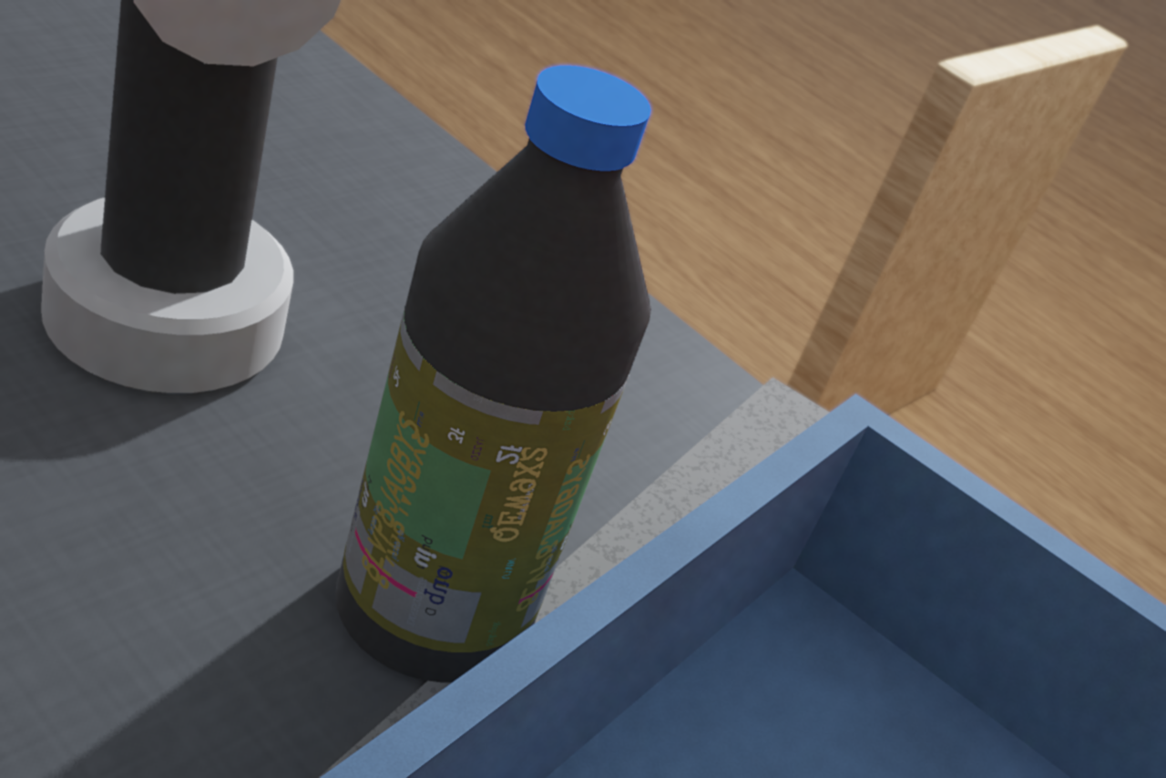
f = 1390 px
Camera-to-bottle at pixel (500, 389) range? Answer in inches. Round it. -> The bottle at pixel (500, 389) sits about 14 inches away.
What is the Euclidean distance between the spot at pixel (861, 454) and the bottle at pixel (500, 389)? Answer in inches. Round it. -> It comes to 7 inches.
How long would a straight line from the spot at pixel (950, 527) to the spot at pixel (762, 73) be? Answer in inches. Round it. -> 98 inches
Tell me how far it is between the spot at pixel (439, 404) and the spot at pixel (199, 714). Answer in inches. Round it. -> roughly 5 inches
So how far away from us is the spot at pixel (439, 404) in this picture? Answer in inches. Round it. -> 15 inches.
Looking at this photo, what's the depth of the spot at pixel (864, 770)? Answer in inches. Round it. -> 18 inches from the camera.
Which is the more faraway one, the spot at pixel (762, 73) or the spot at pixel (861, 454)? -> Looks like the spot at pixel (762, 73).
